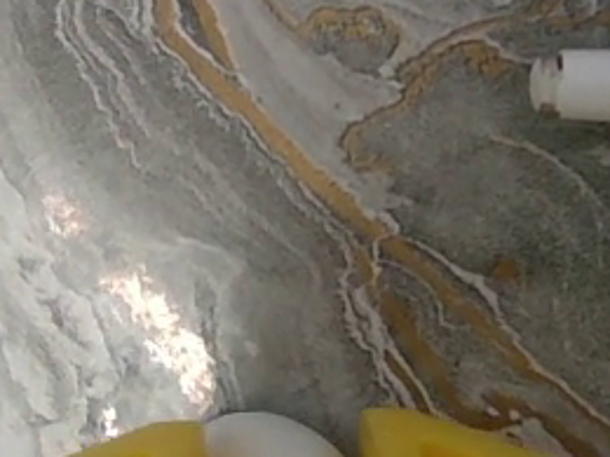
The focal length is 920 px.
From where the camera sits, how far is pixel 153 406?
0.348 feet

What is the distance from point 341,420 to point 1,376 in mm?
42

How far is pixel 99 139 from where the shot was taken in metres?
0.10

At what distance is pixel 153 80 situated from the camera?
0.10 meters

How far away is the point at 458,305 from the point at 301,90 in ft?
0.09

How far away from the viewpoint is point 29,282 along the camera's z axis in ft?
0.35

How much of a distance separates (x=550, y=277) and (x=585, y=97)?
1.9 centimetres

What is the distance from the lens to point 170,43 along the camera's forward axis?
9.7 centimetres

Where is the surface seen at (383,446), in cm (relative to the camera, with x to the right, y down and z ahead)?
(0.7, 1.9, 8.5)

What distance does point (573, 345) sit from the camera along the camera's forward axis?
91mm

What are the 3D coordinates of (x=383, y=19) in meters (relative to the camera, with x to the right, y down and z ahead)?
(0.008, -0.021, 0.090)

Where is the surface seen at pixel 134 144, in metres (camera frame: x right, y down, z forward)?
(-0.019, -0.009, 0.101)

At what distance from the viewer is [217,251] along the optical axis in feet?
0.33

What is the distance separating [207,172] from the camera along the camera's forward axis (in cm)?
9.9

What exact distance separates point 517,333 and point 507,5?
0.105 feet

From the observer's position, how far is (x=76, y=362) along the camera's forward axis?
0.354 ft

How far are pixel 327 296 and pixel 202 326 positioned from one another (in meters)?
0.01

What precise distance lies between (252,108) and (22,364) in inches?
1.67
